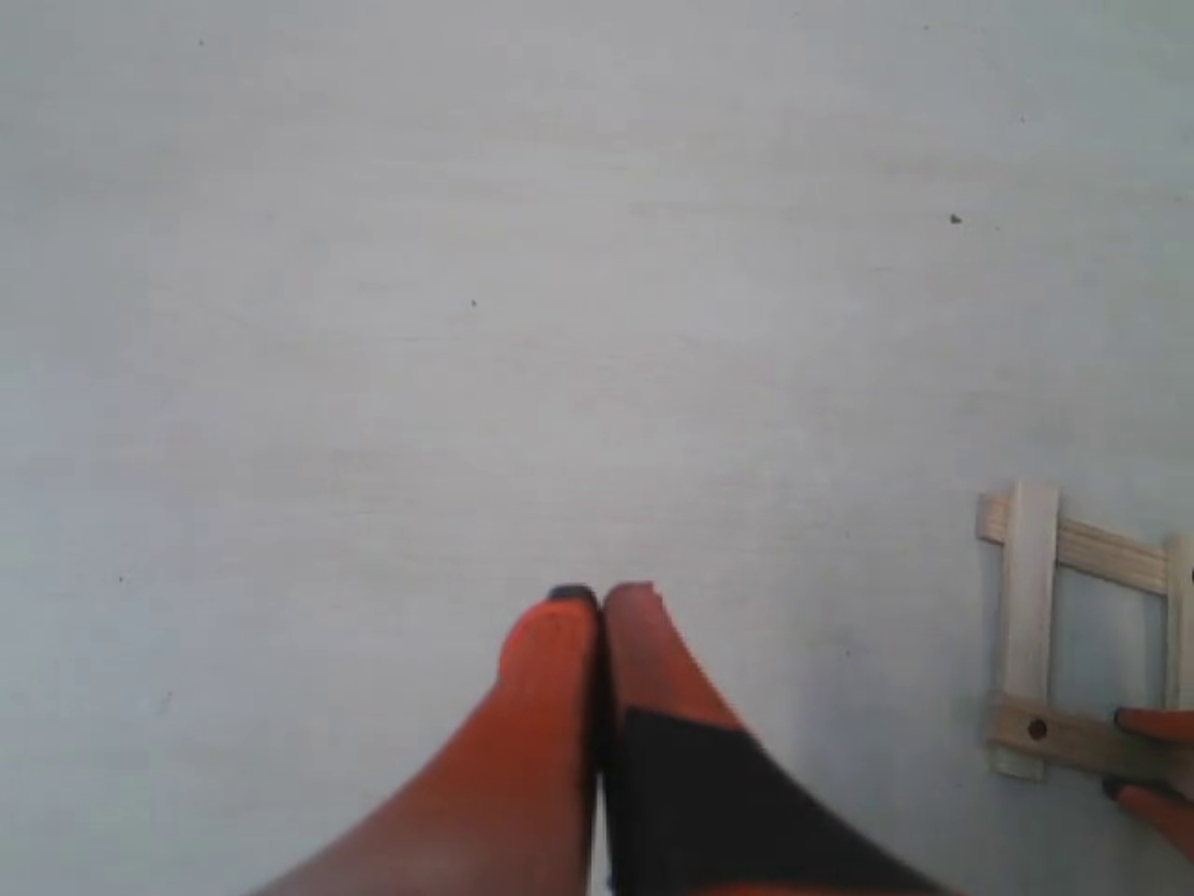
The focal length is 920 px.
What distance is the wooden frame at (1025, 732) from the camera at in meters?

0.342

